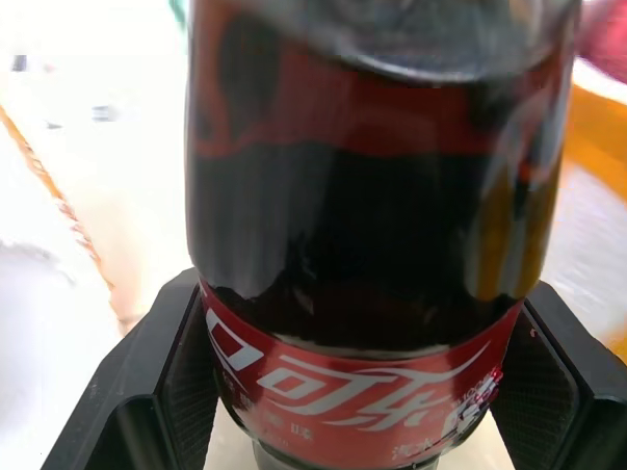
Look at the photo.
Query: Can you tell how far the point at column 397, row 374 is from the camera?
Result: 5.4 cm
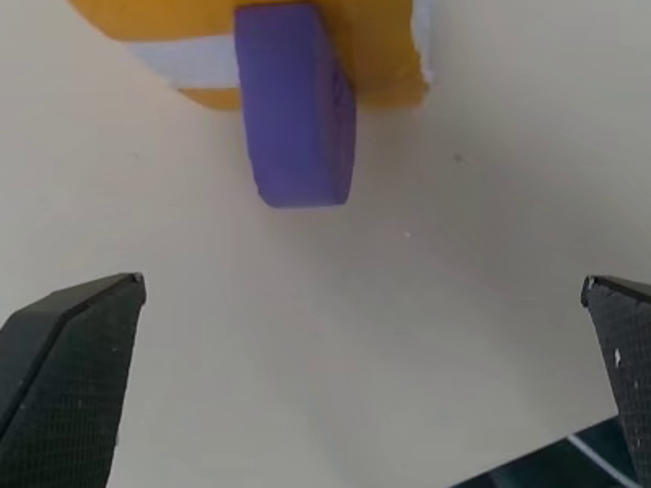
Query: Can you tell how far the point at column 314, row 61 is from the camera?
Result: 14.7 cm
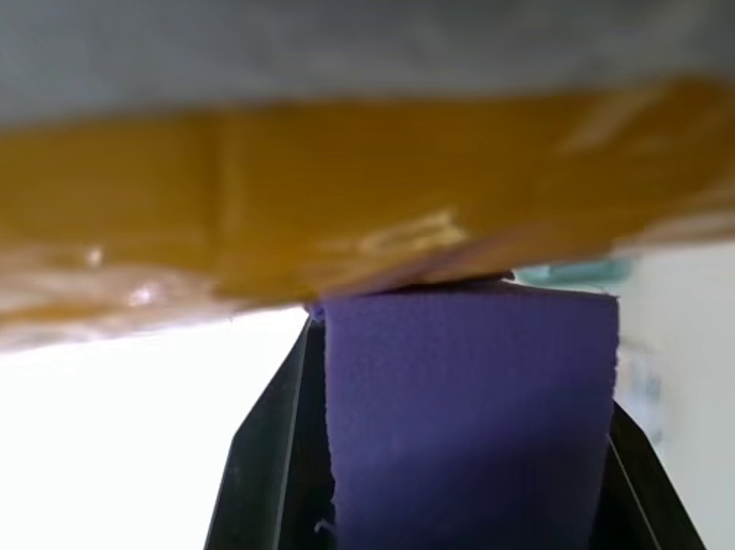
Query: Can you tell how far the point at column 236, row 512 is from the camera?
Result: 6.1 cm
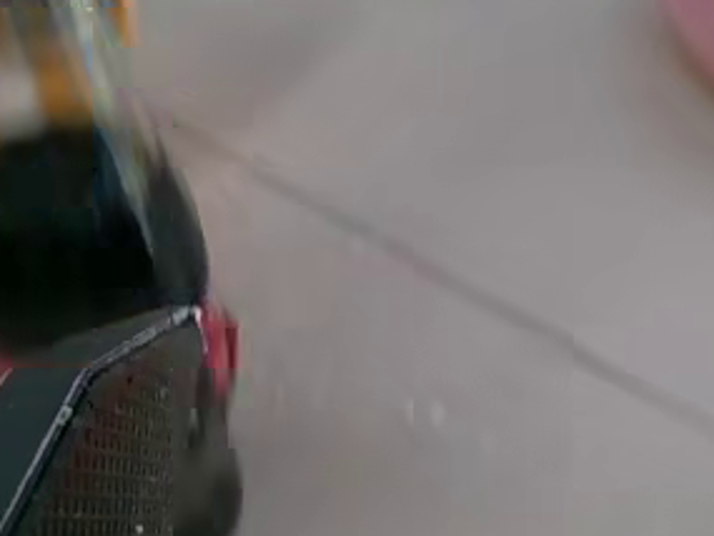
Query: Can you tell how far the point at column 41, row 71 is from the camera?
Result: 15.2 cm
